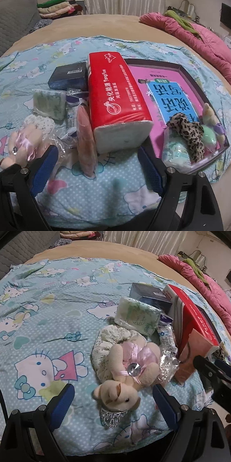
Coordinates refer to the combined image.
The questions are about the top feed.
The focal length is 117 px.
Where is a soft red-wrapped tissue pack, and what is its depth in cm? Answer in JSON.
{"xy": [116, 103], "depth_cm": 13.8}
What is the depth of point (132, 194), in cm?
14.3
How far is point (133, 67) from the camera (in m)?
0.305
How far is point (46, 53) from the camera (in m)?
0.426
